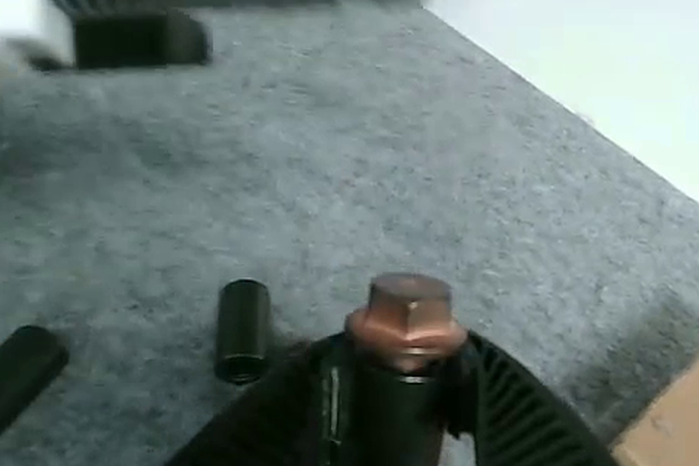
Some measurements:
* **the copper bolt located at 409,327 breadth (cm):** 1.9
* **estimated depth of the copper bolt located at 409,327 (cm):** 11.3
